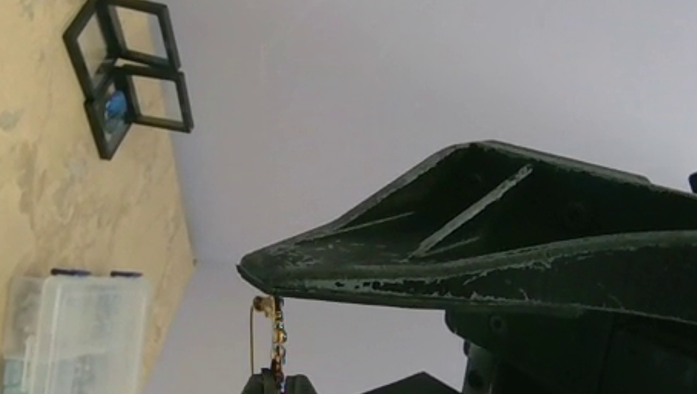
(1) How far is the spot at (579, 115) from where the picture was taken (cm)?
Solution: 79.1 cm
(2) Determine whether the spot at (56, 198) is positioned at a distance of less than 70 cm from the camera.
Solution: yep
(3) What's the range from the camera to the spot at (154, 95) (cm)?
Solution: 73.2 cm
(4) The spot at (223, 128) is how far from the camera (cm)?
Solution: 85.0 cm
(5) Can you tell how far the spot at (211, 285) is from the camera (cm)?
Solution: 97.1 cm
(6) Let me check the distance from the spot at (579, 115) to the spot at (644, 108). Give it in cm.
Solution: 6.7 cm
